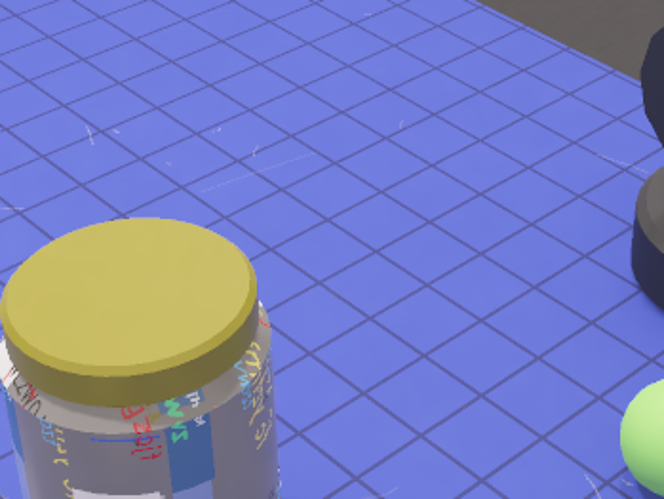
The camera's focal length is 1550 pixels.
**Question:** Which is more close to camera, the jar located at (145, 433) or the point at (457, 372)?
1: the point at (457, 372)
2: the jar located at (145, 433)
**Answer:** 2

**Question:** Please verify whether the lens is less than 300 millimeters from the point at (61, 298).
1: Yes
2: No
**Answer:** 2

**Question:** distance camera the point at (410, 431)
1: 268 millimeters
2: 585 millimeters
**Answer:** 2

